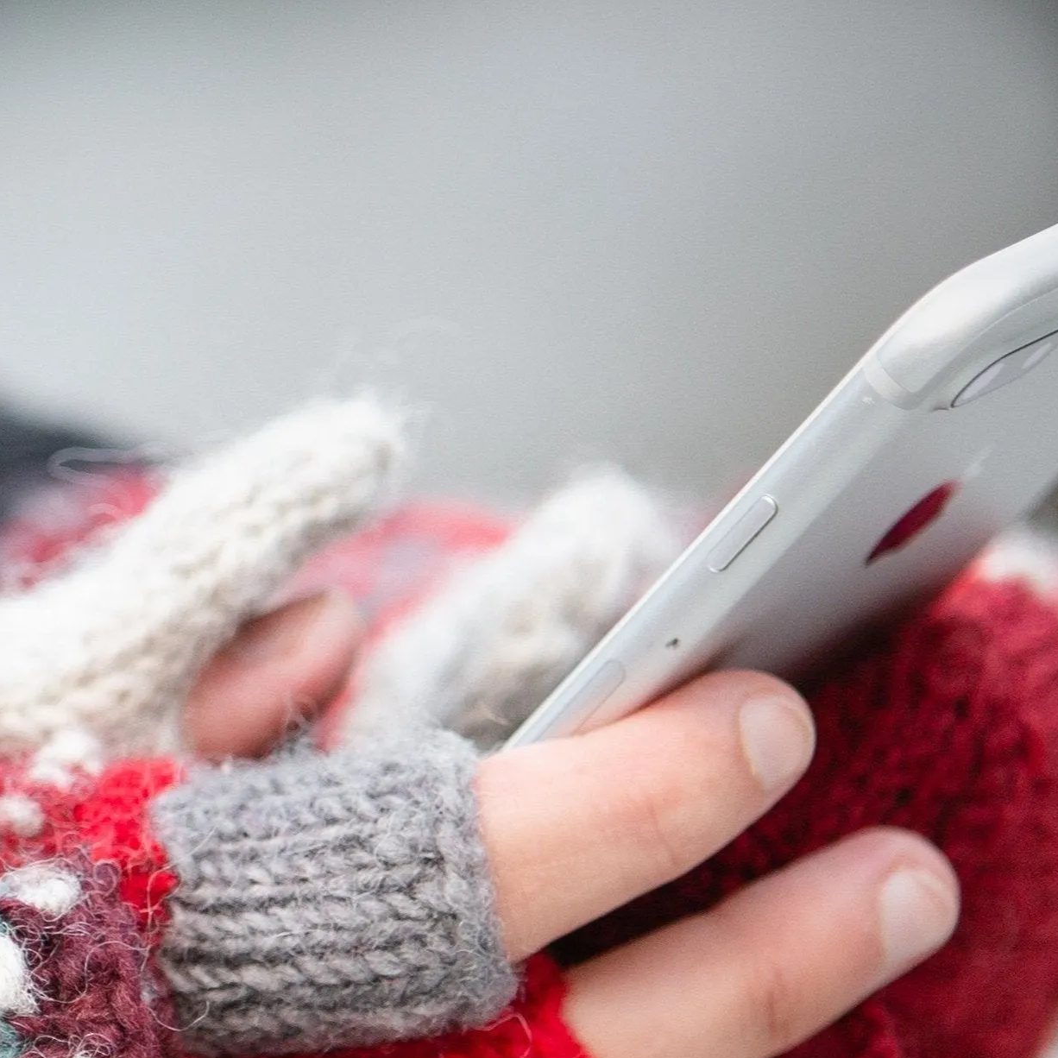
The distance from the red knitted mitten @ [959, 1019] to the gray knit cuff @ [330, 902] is 91 mm.
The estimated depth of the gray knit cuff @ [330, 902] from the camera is 365 mm.
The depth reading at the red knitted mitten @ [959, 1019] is 416 mm.
